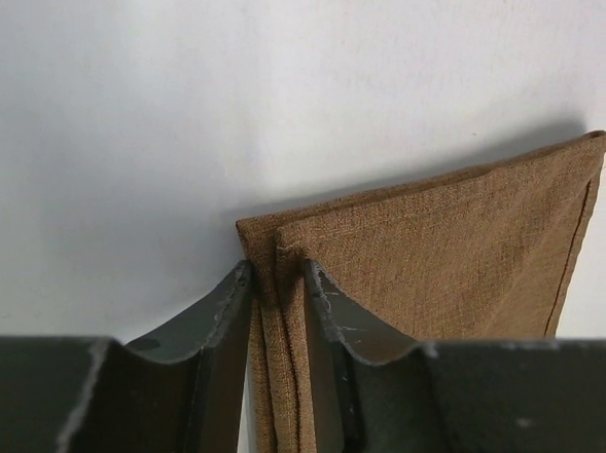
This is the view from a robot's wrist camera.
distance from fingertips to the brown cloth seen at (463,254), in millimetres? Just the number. 103
